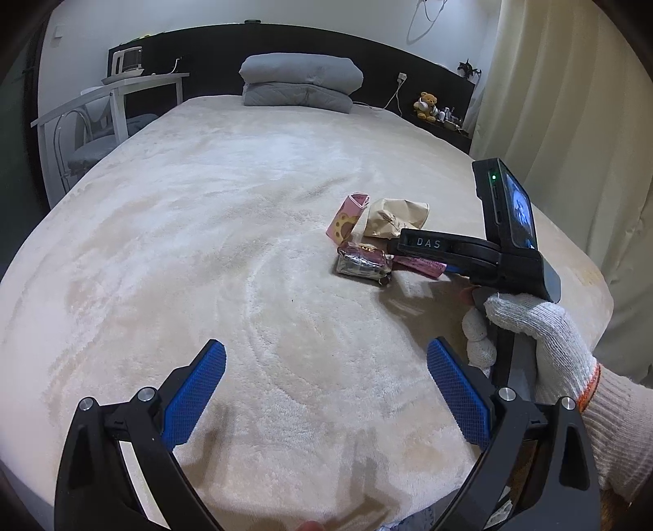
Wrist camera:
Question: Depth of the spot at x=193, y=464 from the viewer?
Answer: 11.3 cm from the camera.

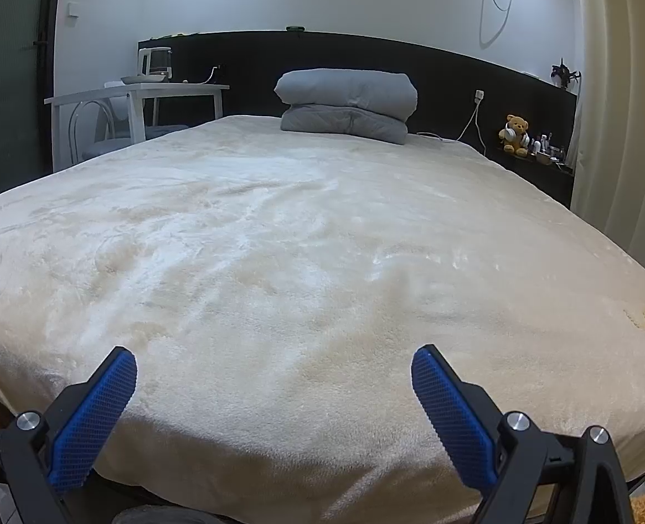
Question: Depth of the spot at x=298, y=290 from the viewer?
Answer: 33.0 cm from the camera.

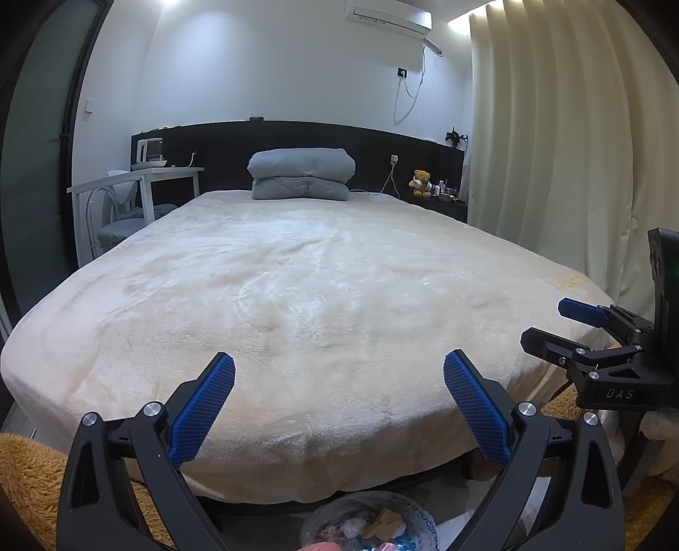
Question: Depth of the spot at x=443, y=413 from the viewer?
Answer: 25.4 cm from the camera.

